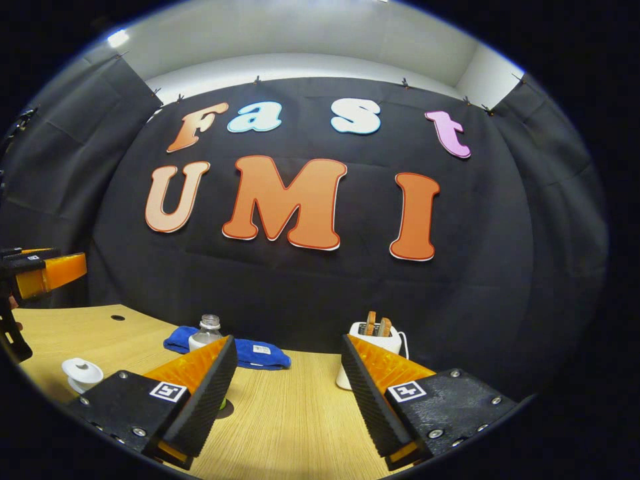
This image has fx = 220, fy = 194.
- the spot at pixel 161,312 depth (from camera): 0.568 m.
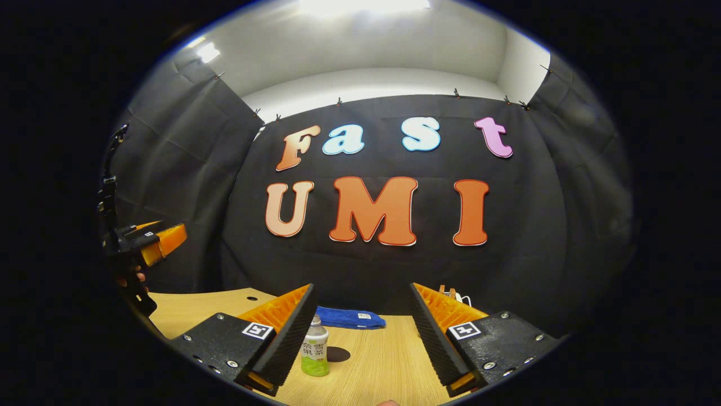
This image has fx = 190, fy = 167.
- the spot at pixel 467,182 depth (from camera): 0.661 m.
